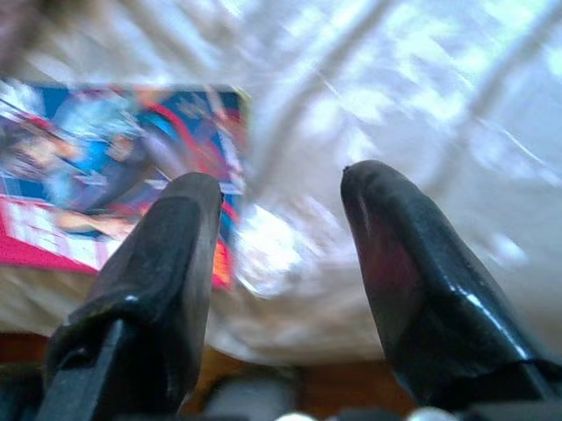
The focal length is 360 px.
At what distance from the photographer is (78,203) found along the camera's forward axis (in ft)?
0.914

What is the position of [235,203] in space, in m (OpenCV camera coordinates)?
(-0.037, -0.004, 0.273)

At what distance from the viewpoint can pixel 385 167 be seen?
3.41 inches

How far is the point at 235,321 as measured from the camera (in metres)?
0.297

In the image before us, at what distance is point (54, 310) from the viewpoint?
0.305 m

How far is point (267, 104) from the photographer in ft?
0.940

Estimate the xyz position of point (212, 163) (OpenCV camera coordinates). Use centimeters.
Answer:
(-5.5, -3.4, 27.0)

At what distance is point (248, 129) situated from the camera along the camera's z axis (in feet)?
0.932

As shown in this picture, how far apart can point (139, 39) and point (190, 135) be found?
0.345 feet

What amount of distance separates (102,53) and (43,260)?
0.180m

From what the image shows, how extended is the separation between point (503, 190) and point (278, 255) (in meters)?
0.179

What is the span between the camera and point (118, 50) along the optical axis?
29.9 centimetres

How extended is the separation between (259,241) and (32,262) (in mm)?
187

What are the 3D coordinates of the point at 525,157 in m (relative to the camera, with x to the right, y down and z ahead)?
(0.185, -0.039, 0.268)

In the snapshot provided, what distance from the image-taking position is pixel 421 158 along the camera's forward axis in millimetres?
275

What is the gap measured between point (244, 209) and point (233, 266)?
0.046 m

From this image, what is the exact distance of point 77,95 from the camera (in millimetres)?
287

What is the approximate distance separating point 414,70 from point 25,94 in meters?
0.319
